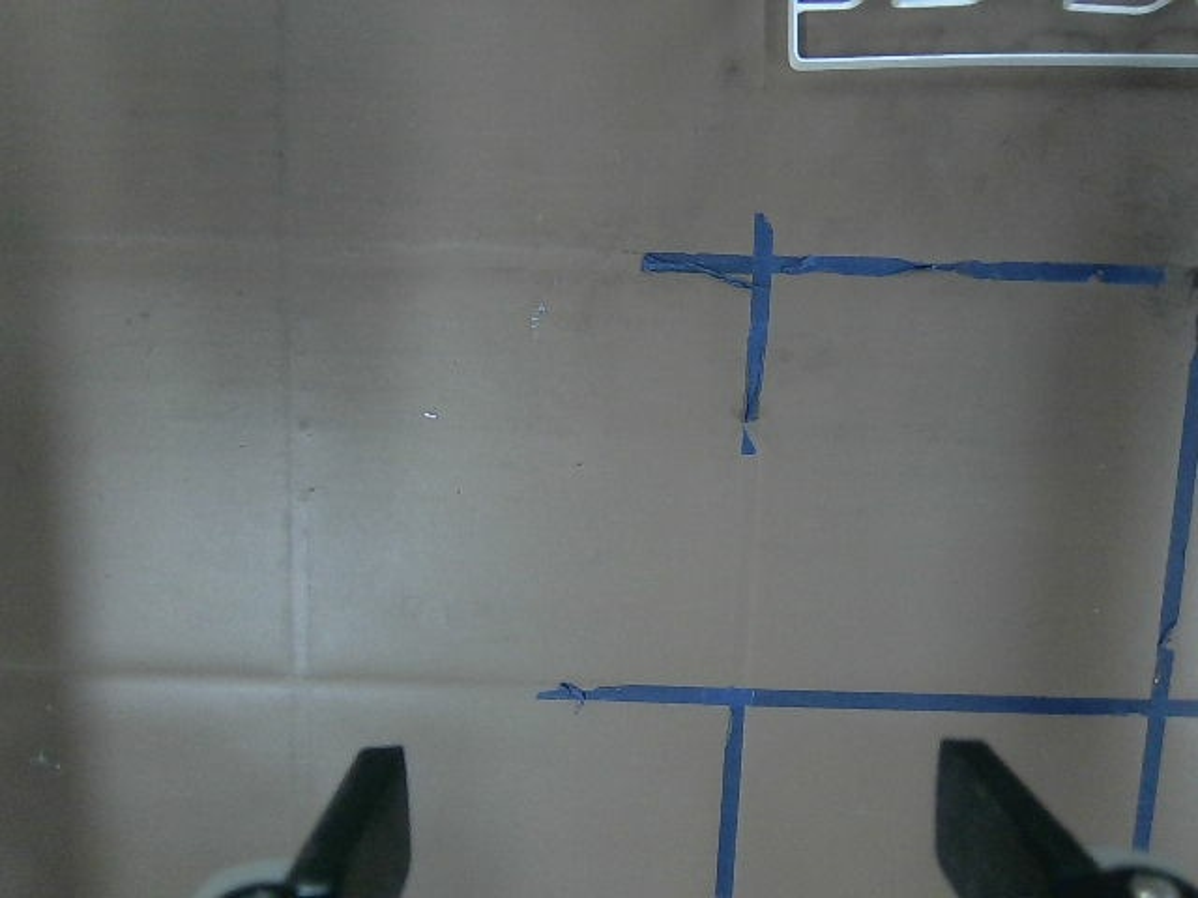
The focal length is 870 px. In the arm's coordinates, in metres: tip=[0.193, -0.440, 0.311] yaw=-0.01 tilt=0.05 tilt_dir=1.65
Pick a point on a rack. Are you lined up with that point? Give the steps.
Rack: at (974, 62)
Going straight down, the gripper lands at: (629, 518)
Offset right in the image ≈ 0.183 m
Offset up in the image ≈ 0.235 m
Image right, in the arm's axes = (cos(yaw), sin(yaw)) = (cos(-0.01), sin(-0.01)) = (1.000, -0.010)
Image up, in the arm's axes = (-sin(yaw), cos(yaw)) = (0.010, 1.000)
Move = offset right · image right + offset up · image up = 0.183 · (1.000, -0.010) + 0.235 · (0.010, 1.000) = (0.185, 0.233) m
Target = tip + move = (0.193, -0.440) + (0.185, 0.233) = (0.378, -0.207) m
Length of the move = √(0.185² + 0.233²) = 0.298 m
Lined up (within 0.02 m)? 0.298 ≥ 0.02, so no
